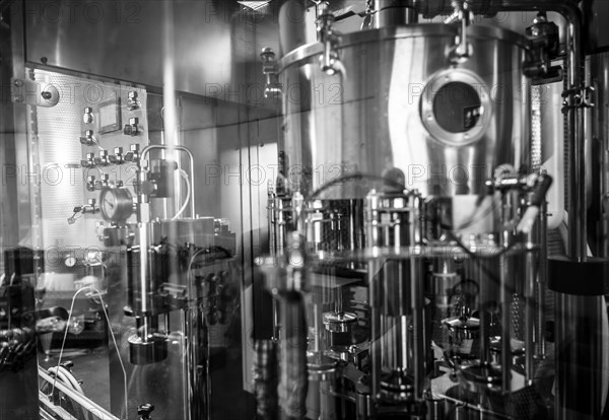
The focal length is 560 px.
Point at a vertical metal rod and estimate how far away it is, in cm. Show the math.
Pixel: (505, 317)
Opposite edges: (503, 231), (505, 390)
Size in pixels = sqrt((505 - 503)^2 + (390 - 231)^2) = 159 px
Real size ≈ 30.9 cm
Distance = focal length * real size / size in pixels = 560 * 30.9 / 159 = 108.8 cm
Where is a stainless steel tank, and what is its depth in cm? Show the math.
Pixel: (405, 111)
Opposite edges: (283, 127), (527, 94)
Size in pixels = sqrt((527 - 283)^2 + (127 - 94)^2) = 246 px
Real size ≈ 49.8 cm
Distance = focal length * real size / size in pixels = 560 * 49.8 / 246 = 113.4 cm
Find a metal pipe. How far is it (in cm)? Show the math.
Pixel: (541, 283)
Opposite edges: (539, 358), (545, 202)
Size in pixels = sqrt((545 - 539)^2 + (358 - 202)^2) = 156 px
Real size ≈ 36.1 cm
Distance = focal length * real size / size in pixels = 560 * 36.1 / 156 = 129.6 cm
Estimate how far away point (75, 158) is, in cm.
159.2
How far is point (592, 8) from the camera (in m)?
1.36
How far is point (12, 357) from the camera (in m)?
1.80
